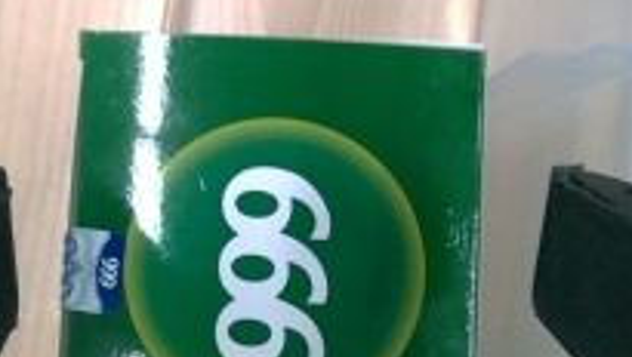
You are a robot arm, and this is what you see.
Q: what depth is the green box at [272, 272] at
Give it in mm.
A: 125mm
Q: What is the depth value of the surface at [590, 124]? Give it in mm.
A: 218mm
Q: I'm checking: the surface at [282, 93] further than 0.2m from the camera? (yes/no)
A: no
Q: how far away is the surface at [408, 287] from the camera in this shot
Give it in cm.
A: 12.6cm
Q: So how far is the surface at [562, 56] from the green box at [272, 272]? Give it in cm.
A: 13.7cm
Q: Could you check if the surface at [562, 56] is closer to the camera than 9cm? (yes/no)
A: no
